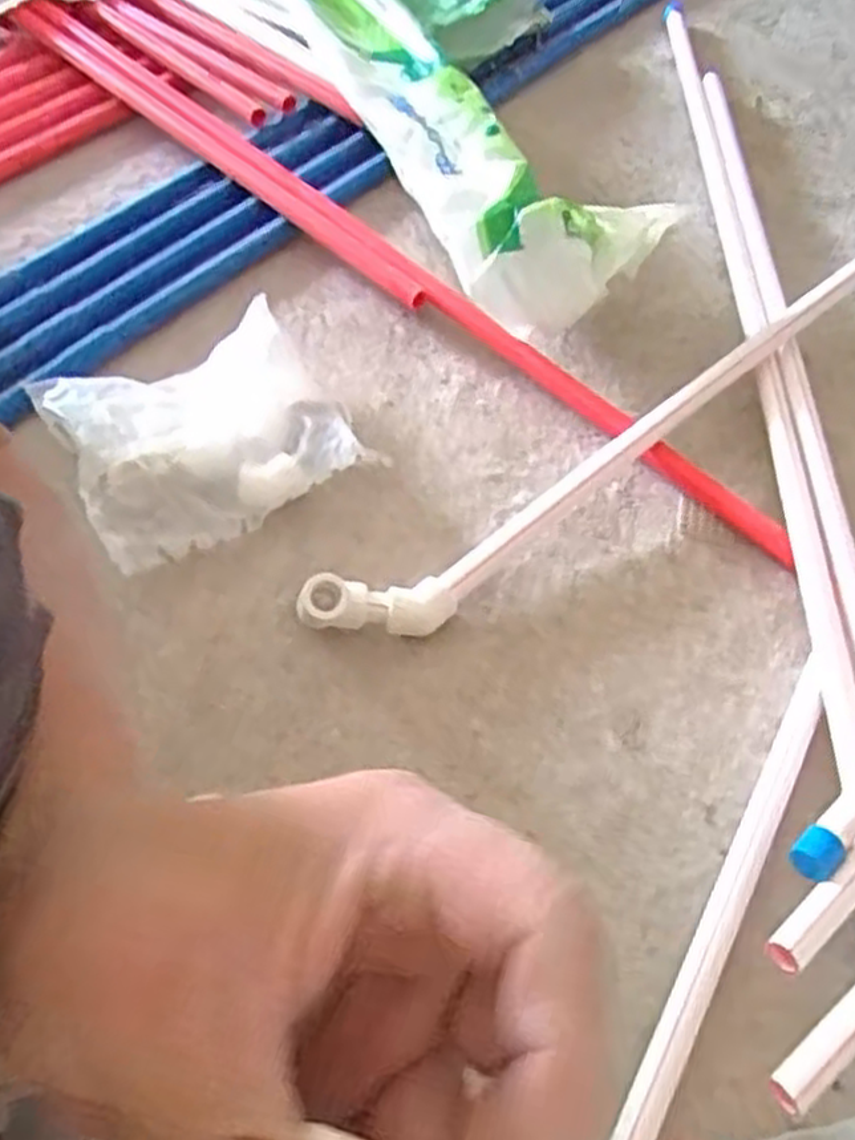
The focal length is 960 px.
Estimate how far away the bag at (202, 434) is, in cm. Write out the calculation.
Endpoints: (88, 522), (335, 404)
Real size ≈ 20.5 cm
Size in pixels = √((335 − 88)² + (522 − 404)²) = 274 px
Distance = focal length × real size / size in pixels = 960 × 20.5 / 274 = 71.8 cm
